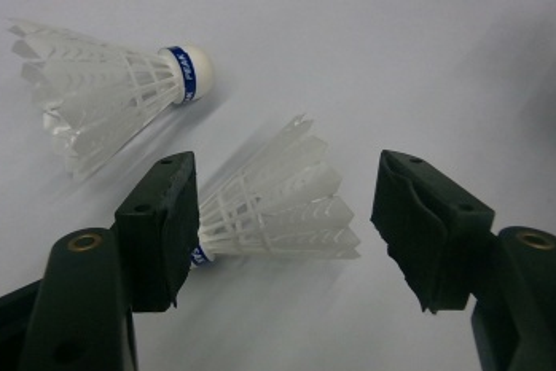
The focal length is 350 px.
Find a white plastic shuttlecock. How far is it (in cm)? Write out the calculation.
Location: (276, 214)
Edge pixels: (270, 142), (276, 255)
Apparent size = √((276 - 270)² + (255 - 142)²) = 113 px
Real size ≈ 4.4 cm
Depth = focal length × real size / apparent size = 350 × 4.4 / 113 = 13.6 cm
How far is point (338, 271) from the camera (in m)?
0.17
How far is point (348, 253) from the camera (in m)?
0.13
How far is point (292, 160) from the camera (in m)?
0.12
